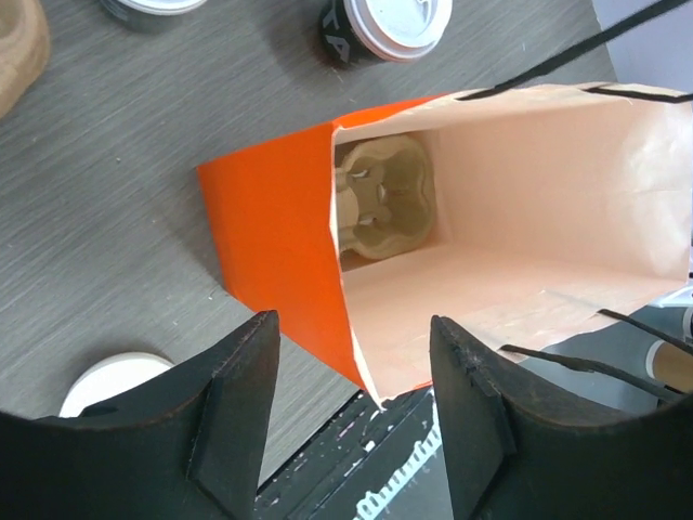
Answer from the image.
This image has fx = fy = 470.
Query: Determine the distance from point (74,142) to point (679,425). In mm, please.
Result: 398 millimeters
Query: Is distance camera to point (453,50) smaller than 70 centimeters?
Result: yes
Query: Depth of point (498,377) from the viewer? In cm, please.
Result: 8.8 centimeters
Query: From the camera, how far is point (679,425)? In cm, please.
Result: 3.7 centimeters
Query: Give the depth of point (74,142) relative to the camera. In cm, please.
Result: 34.8 centimeters
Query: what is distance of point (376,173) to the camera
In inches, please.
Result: 17.3 inches
